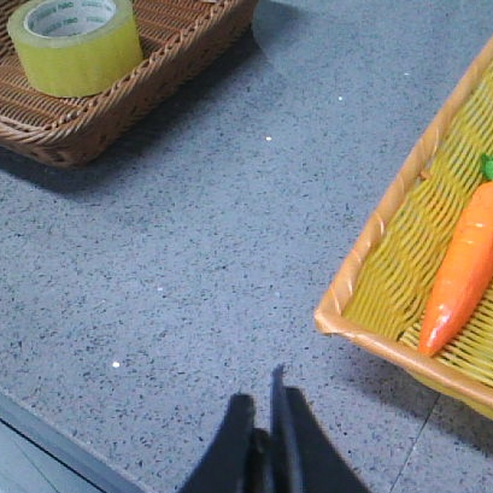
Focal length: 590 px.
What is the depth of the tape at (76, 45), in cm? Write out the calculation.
Actual size ≈ 10.6 cm
Opposite edges: (16, 48), (140, 48)
Apparent size = 140 − 16 = 124 px
Depth = focal length × actual size / apparent size = 590 × 10.6 / 124 = 50.4 cm
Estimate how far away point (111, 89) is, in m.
0.448
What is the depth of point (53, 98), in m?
0.544
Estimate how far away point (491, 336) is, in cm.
35.7
